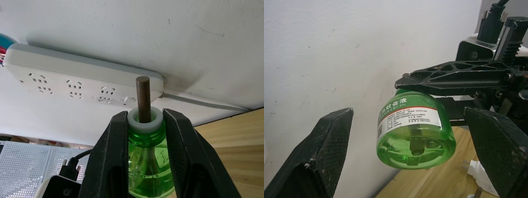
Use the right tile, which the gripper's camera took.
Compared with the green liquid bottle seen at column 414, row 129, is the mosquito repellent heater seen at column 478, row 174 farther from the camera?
Yes.
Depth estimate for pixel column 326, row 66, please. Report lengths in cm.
16.4 centimeters.
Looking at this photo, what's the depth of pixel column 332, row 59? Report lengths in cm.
16.7 centimeters.
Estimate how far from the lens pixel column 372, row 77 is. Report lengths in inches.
8.8 inches.
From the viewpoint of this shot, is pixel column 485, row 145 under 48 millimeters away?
No.
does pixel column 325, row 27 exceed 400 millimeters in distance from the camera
No.
